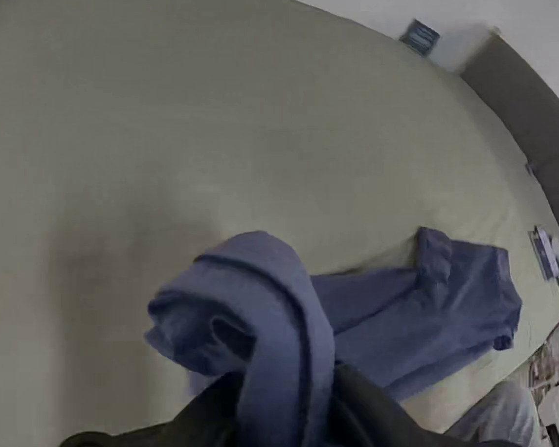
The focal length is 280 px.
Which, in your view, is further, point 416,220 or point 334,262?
point 416,220

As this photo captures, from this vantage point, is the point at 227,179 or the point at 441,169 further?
the point at 441,169

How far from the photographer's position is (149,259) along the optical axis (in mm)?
233

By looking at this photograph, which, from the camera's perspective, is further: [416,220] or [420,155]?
[420,155]

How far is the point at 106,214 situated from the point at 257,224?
15.3cm

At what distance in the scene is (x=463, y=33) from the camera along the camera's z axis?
0.92 m

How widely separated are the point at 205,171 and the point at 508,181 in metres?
0.74

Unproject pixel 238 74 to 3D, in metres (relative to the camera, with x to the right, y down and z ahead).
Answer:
(-0.073, -0.253, 0.428)

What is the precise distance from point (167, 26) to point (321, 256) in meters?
0.59

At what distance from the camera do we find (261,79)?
436 millimetres

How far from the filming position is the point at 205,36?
0.49 meters

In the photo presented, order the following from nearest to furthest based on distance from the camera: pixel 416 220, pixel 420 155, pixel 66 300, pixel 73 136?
pixel 66 300, pixel 73 136, pixel 416 220, pixel 420 155

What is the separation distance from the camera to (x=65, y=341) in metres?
0.18

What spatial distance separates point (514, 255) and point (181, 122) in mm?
635

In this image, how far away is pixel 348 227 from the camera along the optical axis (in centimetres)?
31.8

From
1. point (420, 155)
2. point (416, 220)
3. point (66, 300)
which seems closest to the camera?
point (66, 300)

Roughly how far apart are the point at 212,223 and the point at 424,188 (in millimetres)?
340

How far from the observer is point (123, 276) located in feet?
0.72

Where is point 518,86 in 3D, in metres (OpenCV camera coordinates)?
(0.894, -0.540, 0.704)

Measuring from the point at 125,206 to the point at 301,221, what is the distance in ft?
0.61

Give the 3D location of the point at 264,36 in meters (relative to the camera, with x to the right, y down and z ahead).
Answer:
(-0.041, -0.439, 0.560)

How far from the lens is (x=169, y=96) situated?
0.35m

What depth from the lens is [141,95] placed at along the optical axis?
33.7 centimetres
